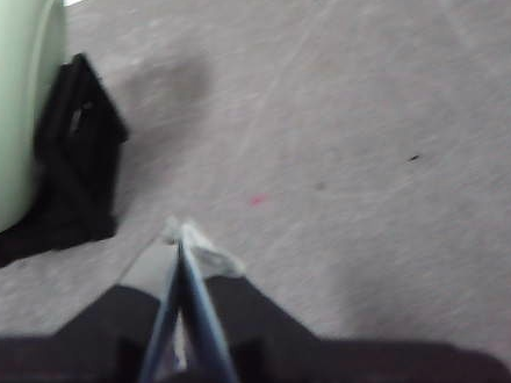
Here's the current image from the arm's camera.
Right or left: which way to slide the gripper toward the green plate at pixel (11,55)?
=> Left, as far as I can tell.
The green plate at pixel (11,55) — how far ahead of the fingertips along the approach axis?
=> I'd say 135 millimetres.
